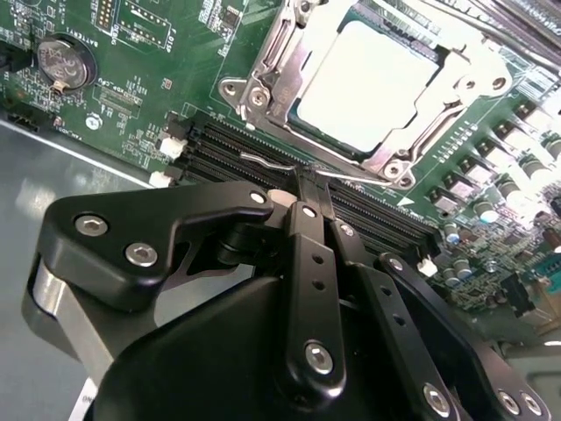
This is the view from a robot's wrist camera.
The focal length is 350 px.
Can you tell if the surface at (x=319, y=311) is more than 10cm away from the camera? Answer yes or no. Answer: no
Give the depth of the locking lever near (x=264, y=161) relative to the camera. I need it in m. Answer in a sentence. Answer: Along the camera's viewing axis, the locking lever near (x=264, y=161) is 0.168m out.
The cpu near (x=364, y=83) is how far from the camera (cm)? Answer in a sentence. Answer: In this image, the depth of the cpu near (x=364, y=83) is roughly 13.5cm.
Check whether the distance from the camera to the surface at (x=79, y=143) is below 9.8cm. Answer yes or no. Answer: no
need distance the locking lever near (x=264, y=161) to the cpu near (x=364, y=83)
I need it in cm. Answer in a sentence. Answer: The direct distance between the locking lever near (x=264, y=161) and the cpu near (x=364, y=83) works out to 5.8cm.
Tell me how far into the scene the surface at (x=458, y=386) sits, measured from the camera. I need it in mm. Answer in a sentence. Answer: Looking through the camera, the surface at (x=458, y=386) is about 89mm away.
